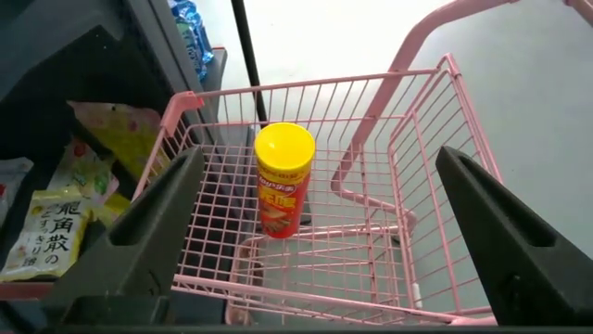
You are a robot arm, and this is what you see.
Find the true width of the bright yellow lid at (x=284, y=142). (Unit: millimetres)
About 65 mm.
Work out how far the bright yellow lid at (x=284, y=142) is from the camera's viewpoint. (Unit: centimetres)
About 33.6 cm.
